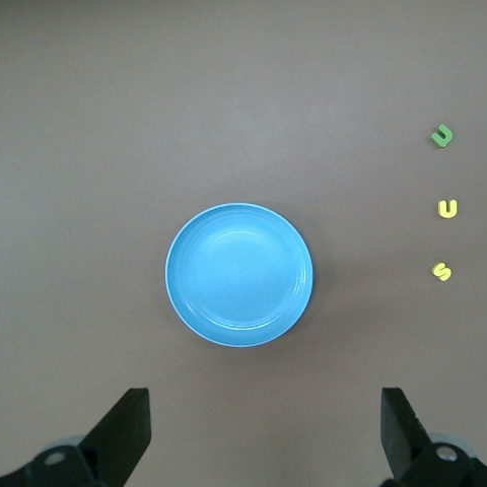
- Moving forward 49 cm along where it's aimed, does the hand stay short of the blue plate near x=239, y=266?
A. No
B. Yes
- A.
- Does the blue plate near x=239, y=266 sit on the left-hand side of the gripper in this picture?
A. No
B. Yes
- B.
